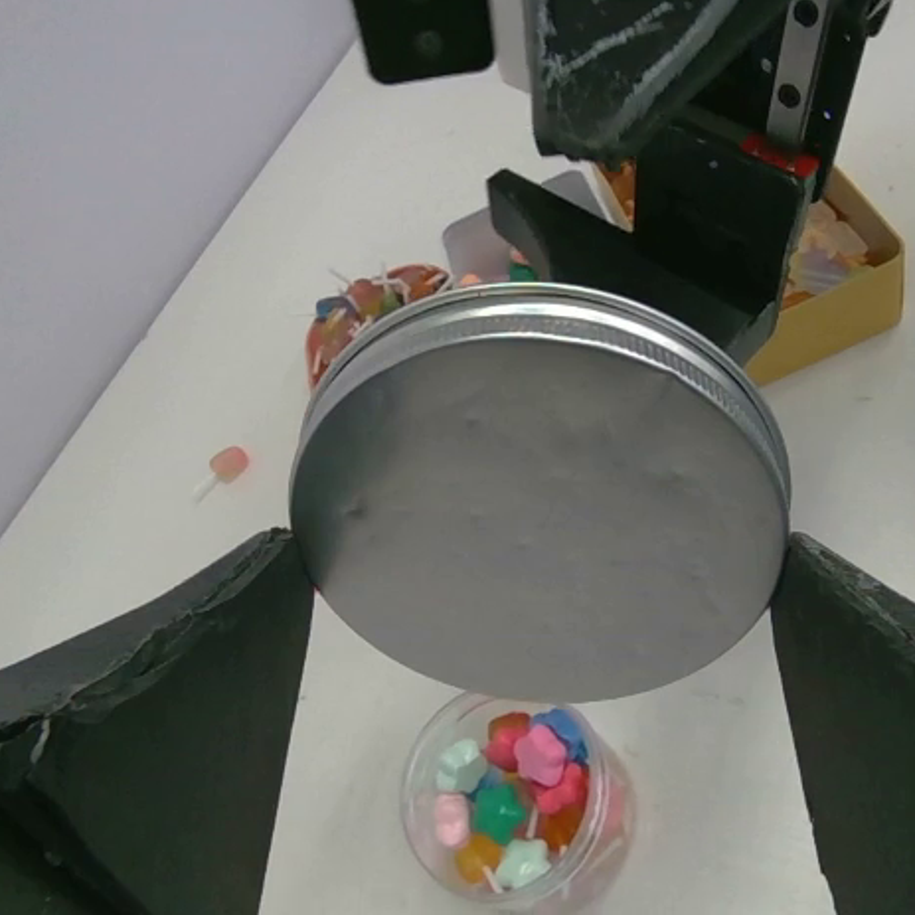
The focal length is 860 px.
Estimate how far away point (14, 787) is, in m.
0.065
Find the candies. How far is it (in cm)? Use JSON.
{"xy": [504, 807], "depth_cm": 35.2}
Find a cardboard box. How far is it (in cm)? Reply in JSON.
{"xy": [858, 291], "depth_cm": 43.1}
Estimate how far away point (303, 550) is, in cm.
13.8
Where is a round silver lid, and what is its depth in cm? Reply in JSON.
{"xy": [542, 441], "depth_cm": 12.5}
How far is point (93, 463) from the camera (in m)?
0.602
